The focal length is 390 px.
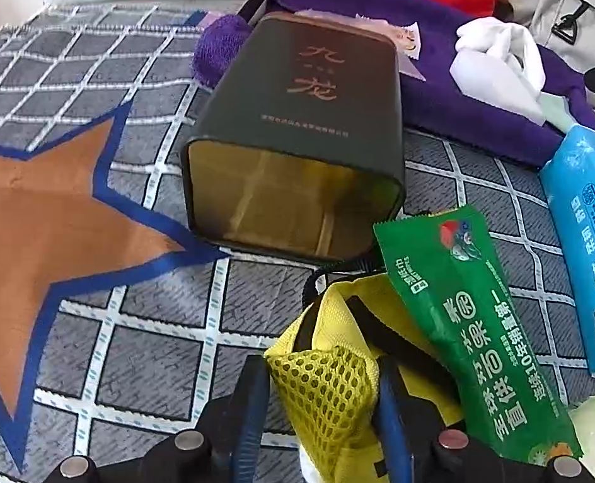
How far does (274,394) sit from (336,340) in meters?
0.039

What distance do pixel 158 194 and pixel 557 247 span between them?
24.0 cm

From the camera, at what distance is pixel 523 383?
114 millimetres

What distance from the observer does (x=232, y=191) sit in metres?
0.143

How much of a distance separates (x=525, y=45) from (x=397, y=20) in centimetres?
13.0

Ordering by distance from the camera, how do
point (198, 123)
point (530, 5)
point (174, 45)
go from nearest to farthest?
point (198, 123)
point (174, 45)
point (530, 5)

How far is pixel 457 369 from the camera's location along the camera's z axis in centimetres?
11.6

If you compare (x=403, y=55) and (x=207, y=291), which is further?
(x=403, y=55)

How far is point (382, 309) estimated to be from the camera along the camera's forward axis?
129 millimetres

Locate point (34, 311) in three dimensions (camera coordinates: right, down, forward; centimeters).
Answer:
(-11.2, 2.7, 13.6)

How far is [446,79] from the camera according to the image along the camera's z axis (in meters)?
0.291

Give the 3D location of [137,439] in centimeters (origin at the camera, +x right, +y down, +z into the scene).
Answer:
(-5.9, 6.9, 11.7)

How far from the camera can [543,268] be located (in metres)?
0.196

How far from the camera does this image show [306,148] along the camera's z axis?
4.93 inches

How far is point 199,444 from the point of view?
0.072 m

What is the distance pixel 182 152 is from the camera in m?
0.130

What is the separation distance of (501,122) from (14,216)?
0.957ft

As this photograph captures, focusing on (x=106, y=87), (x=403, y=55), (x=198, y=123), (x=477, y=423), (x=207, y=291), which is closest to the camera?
(x=477, y=423)

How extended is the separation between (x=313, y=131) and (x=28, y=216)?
14.5 centimetres

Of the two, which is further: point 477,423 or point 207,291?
point 207,291

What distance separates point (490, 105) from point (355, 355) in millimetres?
200

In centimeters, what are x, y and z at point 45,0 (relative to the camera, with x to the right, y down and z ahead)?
(-28.7, -27.8, 30.5)

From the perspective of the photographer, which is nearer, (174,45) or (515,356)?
(515,356)
